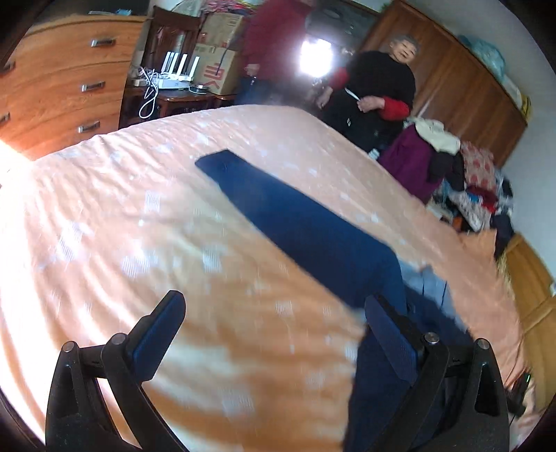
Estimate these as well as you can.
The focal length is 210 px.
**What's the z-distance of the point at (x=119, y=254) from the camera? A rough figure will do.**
17 cm

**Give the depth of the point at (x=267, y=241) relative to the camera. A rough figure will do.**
30 cm

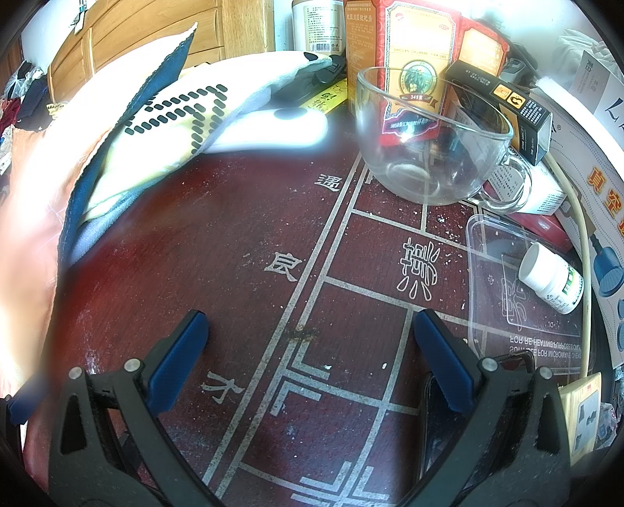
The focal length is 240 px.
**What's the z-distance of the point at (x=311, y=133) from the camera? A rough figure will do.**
21 cm

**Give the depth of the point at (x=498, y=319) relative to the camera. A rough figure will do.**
12 cm

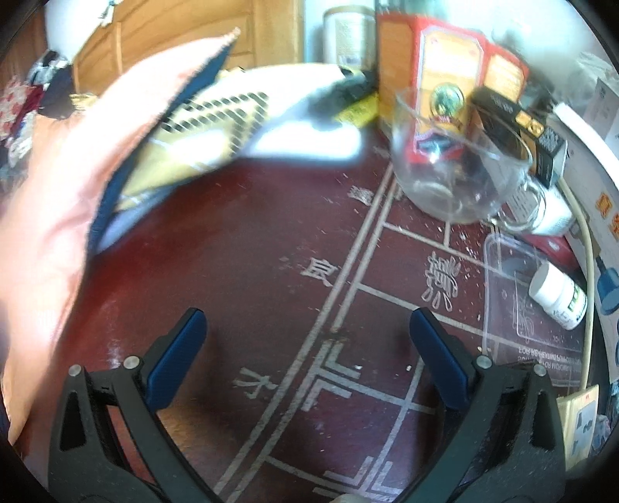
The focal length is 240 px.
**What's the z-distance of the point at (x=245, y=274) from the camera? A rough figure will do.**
17 cm

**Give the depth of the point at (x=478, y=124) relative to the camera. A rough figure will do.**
18 cm

